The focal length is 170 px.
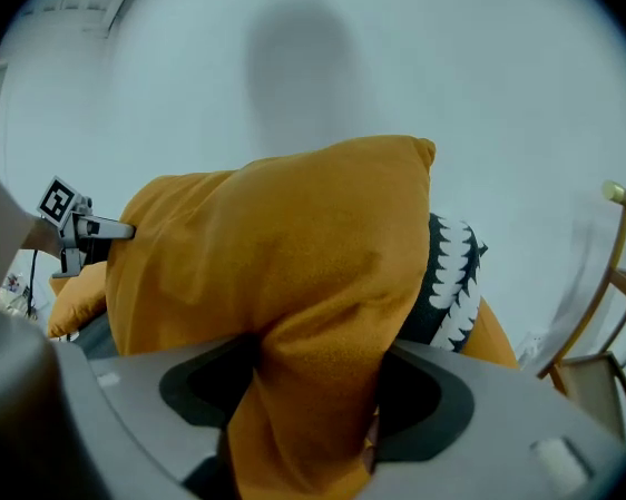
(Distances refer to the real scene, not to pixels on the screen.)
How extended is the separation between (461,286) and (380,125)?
0.796 feet

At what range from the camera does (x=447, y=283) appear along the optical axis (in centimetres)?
17.8

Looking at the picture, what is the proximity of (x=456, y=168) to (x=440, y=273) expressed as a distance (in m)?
0.15

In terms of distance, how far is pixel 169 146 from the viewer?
373mm

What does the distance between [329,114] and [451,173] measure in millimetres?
198

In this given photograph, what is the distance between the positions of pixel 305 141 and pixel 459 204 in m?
0.25

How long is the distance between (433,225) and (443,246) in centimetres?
3.0

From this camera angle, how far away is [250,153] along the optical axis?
0.29 meters

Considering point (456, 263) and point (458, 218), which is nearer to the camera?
point (456, 263)

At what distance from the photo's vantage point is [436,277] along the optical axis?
0.604 feet

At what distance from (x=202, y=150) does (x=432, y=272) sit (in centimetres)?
52.1

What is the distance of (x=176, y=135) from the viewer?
0.35m

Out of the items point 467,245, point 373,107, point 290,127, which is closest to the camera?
point 467,245

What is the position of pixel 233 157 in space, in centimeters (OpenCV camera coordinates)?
(-16.6, -19.5, 31.0)

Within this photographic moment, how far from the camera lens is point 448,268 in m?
0.18

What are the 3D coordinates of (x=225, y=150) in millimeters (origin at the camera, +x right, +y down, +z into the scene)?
(-187, -215, 310)

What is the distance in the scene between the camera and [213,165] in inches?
13.31

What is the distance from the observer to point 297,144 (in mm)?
255

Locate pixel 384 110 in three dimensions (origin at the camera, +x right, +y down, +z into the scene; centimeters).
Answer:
(10.1, -19.6, 18.9)

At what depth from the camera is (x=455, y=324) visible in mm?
162

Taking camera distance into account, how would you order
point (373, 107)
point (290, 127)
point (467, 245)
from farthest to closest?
point (290, 127)
point (373, 107)
point (467, 245)

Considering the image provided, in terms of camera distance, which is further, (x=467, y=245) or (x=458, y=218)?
(x=458, y=218)
